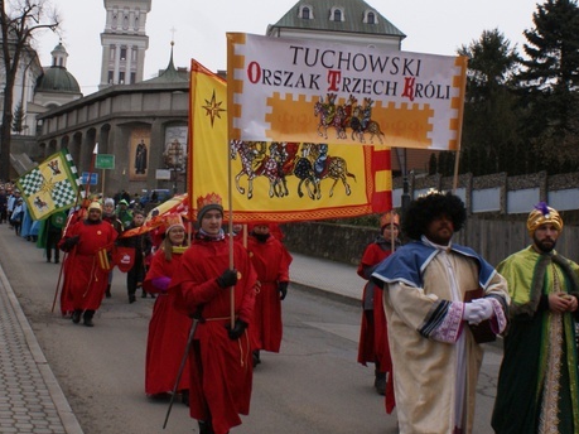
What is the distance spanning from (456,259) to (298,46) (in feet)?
7.72

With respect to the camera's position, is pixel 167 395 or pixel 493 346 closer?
pixel 167 395

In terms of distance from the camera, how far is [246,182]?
9036 millimetres

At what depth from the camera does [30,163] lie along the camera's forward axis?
7889cm

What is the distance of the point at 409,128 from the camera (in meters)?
7.33

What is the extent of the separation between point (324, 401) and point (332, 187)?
2224 mm

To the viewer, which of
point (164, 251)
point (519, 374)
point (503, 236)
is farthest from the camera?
point (503, 236)

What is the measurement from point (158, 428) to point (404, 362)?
9.34 ft

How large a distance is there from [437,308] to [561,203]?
69.2 feet

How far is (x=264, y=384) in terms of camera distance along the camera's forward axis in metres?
9.60

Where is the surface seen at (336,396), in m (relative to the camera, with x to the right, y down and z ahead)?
(0.45, 1.73, 9.02)

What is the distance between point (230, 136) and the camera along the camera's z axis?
6685 millimetres

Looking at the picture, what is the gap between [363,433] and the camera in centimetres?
751

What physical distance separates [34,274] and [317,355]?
11.4m

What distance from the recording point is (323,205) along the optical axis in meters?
9.50

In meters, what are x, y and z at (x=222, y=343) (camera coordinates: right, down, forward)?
(-0.46, 0.87, 6.51)

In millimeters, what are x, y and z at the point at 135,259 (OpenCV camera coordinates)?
(-2817, 774, 17411)

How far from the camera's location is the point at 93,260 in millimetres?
13524

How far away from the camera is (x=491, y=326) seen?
527cm

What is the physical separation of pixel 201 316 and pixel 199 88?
10.2ft

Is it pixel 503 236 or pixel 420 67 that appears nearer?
pixel 420 67

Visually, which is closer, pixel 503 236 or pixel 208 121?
pixel 208 121

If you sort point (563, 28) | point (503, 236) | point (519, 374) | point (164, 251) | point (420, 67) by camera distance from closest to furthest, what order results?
point (519, 374), point (420, 67), point (164, 251), point (503, 236), point (563, 28)
